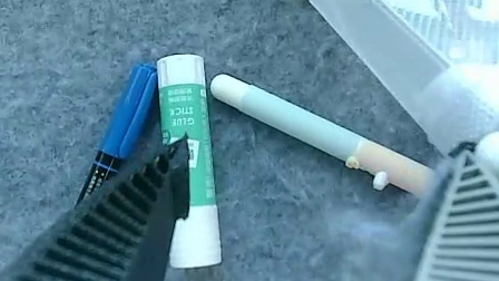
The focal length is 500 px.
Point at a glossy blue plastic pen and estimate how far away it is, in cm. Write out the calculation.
Pixel: (127, 122)
Edges: (107, 131), (134, 142)
Span in pixels = √((134 − 107)² + (142 − 131)²) = 29 px
Real span ≈ 1.2 cm
Distance from the camera = focal length × real span / span in pixels = 500 × 1.2 / 29 = 20.7 cm
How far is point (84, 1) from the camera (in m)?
0.233
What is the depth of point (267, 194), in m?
0.211
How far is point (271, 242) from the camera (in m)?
0.206
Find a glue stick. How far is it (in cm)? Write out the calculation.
Pixel: (182, 71)
Edges: (182, 55), (196, 267)
Span in pixels = √((196 − 182)² + (267 − 55)²) = 212 px
Real span ≈ 8.1 cm
Distance from the camera = focal length × real span / span in pixels = 500 × 8.1 / 212 = 19.1 cm
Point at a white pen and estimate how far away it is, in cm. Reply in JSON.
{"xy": [387, 165], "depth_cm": 19.9}
